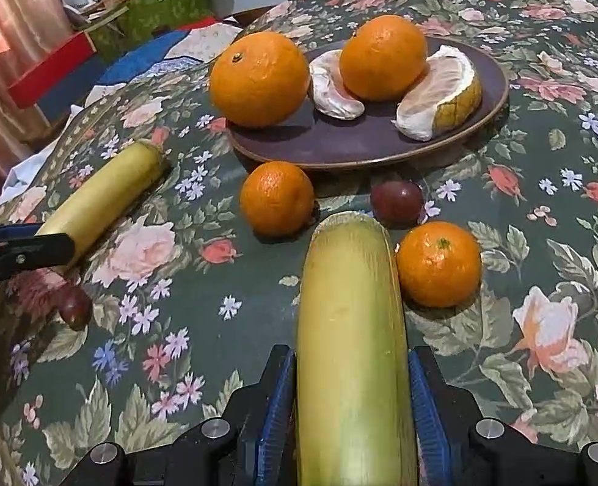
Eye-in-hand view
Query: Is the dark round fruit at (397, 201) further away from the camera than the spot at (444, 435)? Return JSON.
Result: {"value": true}
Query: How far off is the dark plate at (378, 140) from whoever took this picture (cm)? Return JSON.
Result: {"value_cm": 21.5}
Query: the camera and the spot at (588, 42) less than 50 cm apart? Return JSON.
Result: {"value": true}
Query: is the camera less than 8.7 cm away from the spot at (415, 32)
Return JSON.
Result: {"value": false}
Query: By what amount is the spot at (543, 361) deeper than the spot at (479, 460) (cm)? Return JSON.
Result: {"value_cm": 5.0}
